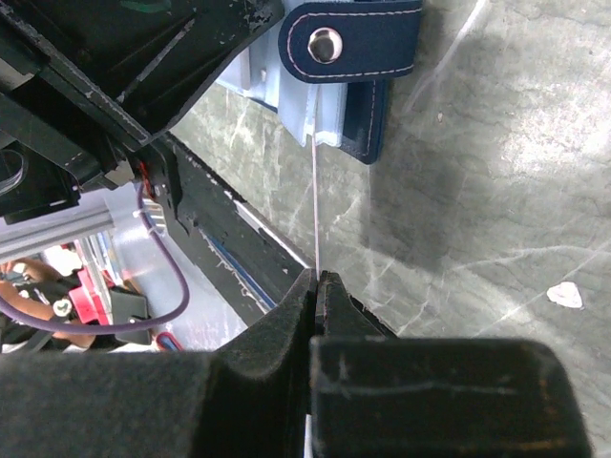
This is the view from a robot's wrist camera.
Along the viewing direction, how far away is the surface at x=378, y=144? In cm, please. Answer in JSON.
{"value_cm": 16.0}
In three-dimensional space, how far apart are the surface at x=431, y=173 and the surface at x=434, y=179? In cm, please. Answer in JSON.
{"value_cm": 0.3}
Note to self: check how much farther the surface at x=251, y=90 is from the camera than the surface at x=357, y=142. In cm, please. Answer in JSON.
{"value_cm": 4.9}
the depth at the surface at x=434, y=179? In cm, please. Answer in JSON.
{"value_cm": 14.7}
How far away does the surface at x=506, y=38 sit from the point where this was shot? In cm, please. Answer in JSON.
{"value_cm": 11.0}
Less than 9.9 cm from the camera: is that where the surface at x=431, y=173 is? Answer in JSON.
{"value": false}
